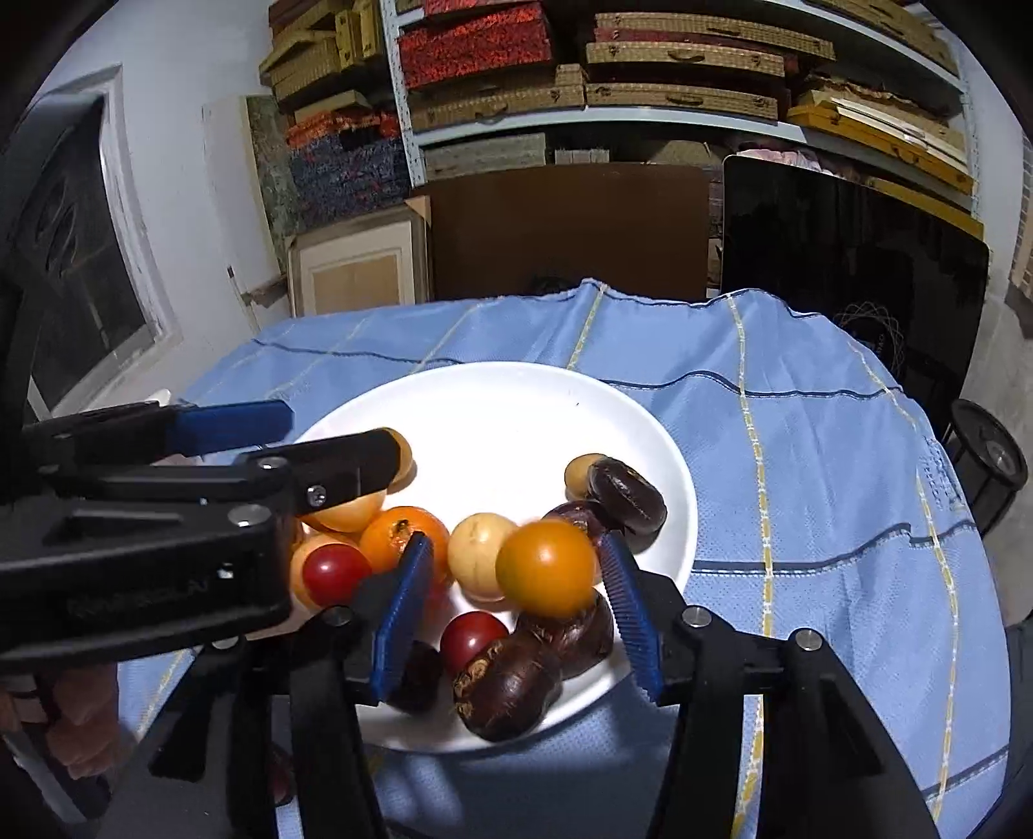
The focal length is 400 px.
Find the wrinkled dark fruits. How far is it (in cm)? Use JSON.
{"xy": [511, 691], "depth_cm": 10.3}
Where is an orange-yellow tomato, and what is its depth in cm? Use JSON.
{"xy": [547, 568], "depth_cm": 12.9}
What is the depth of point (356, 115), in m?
1.107
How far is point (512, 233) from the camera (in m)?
1.057
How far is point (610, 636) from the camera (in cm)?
13.7
